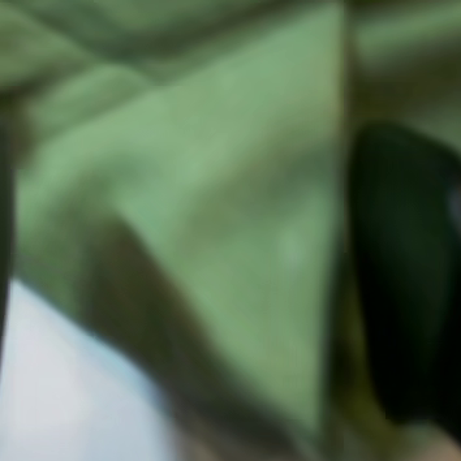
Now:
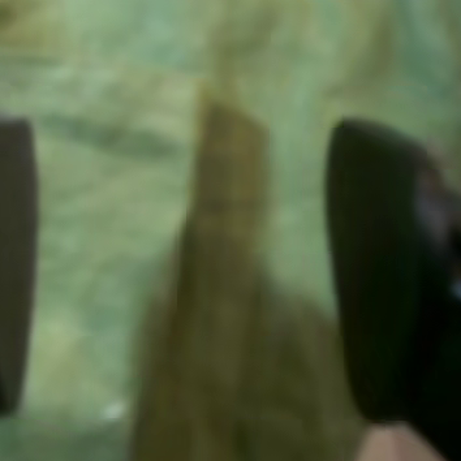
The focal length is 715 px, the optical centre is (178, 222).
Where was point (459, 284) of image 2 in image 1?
on the gripper
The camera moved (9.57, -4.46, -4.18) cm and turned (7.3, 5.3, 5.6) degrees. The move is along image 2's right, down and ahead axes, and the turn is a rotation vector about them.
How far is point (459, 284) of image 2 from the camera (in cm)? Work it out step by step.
Match in image 1: it moves with the camera, so can't triangulate
Estimated depth ≈ 7.9 cm
